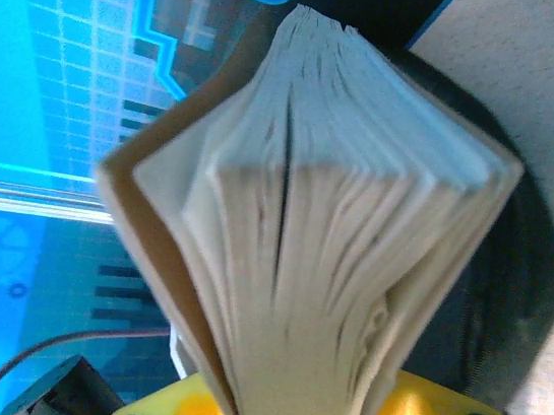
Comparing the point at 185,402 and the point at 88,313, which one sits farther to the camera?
the point at 88,313

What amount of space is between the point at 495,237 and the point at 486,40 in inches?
8.21

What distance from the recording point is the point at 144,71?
1.757ft

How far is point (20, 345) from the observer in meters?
0.69

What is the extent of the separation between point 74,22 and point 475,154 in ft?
1.75

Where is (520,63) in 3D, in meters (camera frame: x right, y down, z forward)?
(0.199, -0.117, 0.317)

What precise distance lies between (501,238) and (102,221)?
761 millimetres

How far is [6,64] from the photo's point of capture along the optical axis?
0.53 meters

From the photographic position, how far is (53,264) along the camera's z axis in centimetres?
76.9

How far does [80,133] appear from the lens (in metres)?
0.65

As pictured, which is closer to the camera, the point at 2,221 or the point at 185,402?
the point at 185,402

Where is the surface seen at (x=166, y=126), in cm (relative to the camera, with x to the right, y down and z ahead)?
(-1.6, -1.2, 5.9)

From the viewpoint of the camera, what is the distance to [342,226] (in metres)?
0.05

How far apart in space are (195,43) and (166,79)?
0.08 meters

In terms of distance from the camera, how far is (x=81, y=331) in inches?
29.05

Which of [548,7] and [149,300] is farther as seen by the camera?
[149,300]

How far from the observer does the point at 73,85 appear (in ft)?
1.83

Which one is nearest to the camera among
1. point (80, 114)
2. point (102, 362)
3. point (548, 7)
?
point (548, 7)

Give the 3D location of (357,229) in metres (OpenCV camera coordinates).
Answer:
(0.010, 0.003, 0.050)

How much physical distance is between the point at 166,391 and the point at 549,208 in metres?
0.30

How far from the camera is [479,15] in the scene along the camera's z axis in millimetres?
369

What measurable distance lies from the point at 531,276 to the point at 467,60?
228 mm

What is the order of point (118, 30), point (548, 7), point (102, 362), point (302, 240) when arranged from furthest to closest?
point (102, 362) > point (118, 30) > point (548, 7) > point (302, 240)
